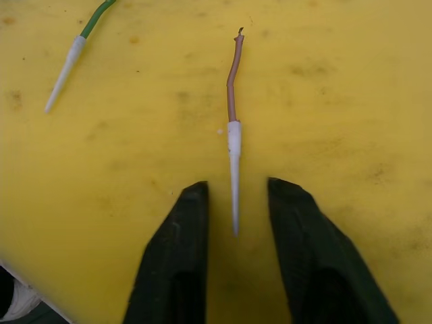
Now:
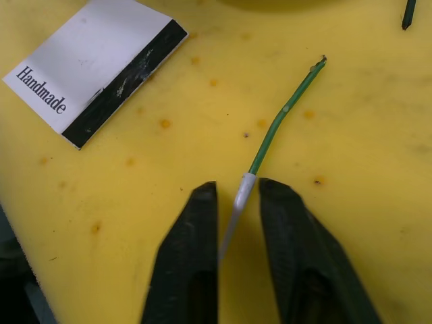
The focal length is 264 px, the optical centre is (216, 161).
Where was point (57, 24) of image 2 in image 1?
out of view
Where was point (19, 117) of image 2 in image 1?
out of view
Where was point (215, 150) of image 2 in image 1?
[51, 29]
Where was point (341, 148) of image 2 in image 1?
[149, 18]
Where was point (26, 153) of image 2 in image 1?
out of view
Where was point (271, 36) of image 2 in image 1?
out of view
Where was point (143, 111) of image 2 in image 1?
out of view
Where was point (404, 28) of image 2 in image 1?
out of view
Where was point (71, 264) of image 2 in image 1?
out of view
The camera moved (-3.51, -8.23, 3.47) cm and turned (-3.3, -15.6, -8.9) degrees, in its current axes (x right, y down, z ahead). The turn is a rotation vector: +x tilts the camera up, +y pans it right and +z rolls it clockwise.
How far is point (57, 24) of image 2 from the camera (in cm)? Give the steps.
Same point in image 1: out of view, so can't triangulate
Estimated depth: about 16.7 cm
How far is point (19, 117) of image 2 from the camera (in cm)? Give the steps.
Same point in image 1: out of view, so can't triangulate
Estimated depth: about 14.3 cm
